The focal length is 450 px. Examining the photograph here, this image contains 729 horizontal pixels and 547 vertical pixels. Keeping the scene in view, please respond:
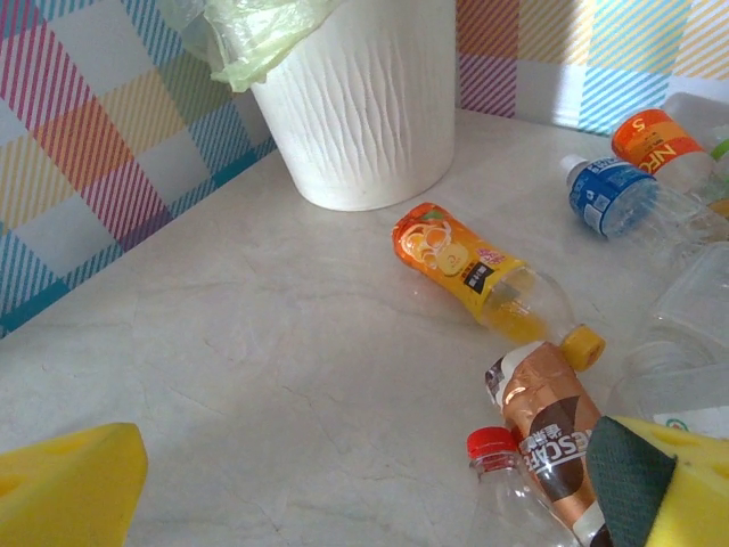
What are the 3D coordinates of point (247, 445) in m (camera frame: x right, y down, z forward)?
(-0.091, 0.138, 0.363)

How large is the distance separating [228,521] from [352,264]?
26.3 centimetres

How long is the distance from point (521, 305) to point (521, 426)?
0.320ft

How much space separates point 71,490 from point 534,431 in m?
0.257

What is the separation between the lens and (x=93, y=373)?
0.453m

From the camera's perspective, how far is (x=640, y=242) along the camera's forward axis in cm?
41.9

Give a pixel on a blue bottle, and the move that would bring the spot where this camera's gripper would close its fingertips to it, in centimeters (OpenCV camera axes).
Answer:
(609, 195), offset (22.1, -10.6, 30.1)

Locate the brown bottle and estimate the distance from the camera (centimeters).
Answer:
(547, 439), 26.3 centimeters

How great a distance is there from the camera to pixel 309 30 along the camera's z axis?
38.1 cm

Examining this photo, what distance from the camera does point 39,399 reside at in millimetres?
445

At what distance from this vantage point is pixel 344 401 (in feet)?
1.219

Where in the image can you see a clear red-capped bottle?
(501, 491)

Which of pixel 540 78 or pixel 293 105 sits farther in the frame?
pixel 540 78

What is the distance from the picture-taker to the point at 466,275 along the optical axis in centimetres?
36.8

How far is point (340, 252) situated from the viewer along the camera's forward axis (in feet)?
1.642

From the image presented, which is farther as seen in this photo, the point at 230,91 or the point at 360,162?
the point at 230,91

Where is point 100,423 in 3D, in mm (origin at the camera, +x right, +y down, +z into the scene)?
(-237, 136, 408)

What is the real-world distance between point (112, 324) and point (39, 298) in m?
0.184

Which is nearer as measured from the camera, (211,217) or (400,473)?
(400,473)

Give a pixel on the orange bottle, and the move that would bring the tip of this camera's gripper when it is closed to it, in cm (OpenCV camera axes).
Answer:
[473, 268], offset (9.2, -4.1, 27.3)

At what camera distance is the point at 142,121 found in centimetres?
60.8
